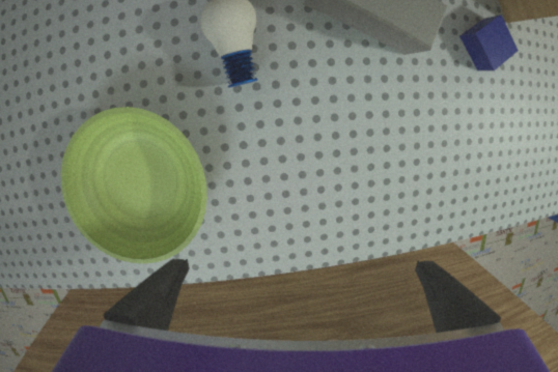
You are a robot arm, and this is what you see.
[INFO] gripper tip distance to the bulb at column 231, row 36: 11.2 cm
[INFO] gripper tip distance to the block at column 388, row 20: 12.4 cm
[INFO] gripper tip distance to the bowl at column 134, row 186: 11.7 cm
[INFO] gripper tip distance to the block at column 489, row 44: 17.7 cm
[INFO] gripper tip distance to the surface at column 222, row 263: 9.2 cm
